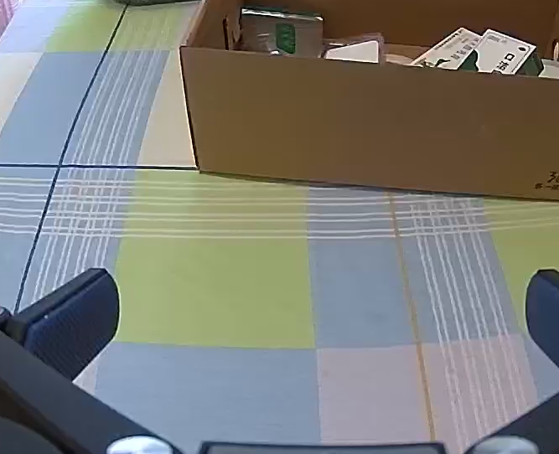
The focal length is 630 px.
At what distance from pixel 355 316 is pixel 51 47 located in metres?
0.447

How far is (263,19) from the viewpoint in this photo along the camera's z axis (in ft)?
1.918

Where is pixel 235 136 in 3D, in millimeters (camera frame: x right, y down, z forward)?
(-34, -70, 487)

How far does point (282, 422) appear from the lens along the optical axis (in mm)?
385

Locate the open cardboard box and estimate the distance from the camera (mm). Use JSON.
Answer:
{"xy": [404, 125], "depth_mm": 452}

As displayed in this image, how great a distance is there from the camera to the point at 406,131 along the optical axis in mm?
456

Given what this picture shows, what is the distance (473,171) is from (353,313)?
0.153 m

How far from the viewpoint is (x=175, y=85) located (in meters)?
0.601

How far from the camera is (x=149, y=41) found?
2.119 feet

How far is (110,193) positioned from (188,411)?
8.16 inches

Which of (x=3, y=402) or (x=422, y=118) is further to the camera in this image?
(x=422, y=118)

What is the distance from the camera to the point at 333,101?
1.456ft

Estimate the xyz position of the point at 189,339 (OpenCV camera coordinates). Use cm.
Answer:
(-6.2, 7.9, 42.5)

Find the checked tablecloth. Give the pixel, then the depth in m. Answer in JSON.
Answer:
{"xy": [251, 259], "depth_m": 0.472}

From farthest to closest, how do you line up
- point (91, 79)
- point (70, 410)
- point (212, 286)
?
point (91, 79)
point (212, 286)
point (70, 410)

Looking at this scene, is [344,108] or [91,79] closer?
[344,108]

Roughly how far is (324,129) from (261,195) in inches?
3.28

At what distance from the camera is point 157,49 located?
638 mm

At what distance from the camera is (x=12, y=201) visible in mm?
505
